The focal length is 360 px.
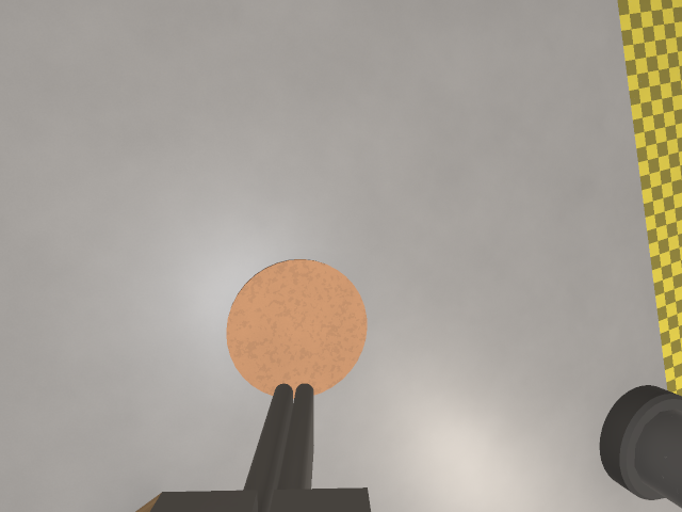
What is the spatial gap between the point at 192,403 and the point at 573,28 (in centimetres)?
37.3

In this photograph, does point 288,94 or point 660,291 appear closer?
point 288,94

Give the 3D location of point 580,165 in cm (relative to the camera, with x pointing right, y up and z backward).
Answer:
(18.4, 6.9, -28.0)

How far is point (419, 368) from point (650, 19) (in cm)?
149.9

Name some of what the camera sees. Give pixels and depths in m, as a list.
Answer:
- coaster (296, 326): 0.230 m

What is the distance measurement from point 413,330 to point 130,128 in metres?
0.21

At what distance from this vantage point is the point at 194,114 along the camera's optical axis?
0.691 ft

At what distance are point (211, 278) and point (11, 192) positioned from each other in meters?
0.11

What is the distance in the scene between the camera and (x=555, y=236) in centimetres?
27.8

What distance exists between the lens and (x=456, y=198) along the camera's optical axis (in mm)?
256

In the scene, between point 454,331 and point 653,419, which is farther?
point 653,419

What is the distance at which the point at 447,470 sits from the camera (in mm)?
269

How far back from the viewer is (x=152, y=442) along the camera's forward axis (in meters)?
0.22

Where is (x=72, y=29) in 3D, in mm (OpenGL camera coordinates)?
(-143, 121, -193)

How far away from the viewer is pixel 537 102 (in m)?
0.27

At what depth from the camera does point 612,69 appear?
0.28 m

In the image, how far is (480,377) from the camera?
0.887ft

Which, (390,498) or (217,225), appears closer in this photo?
(217,225)
